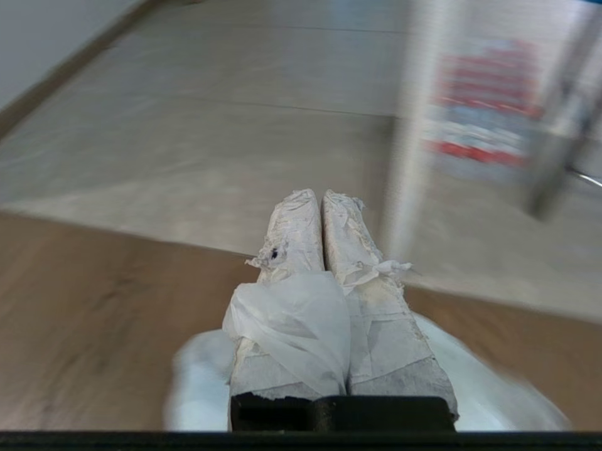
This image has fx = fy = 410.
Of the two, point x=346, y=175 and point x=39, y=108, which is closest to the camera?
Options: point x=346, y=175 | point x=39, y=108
point x=346, y=175
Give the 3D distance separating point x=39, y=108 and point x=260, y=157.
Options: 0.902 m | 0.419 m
0.902 m
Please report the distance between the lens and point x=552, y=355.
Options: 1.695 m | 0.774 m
0.774 m
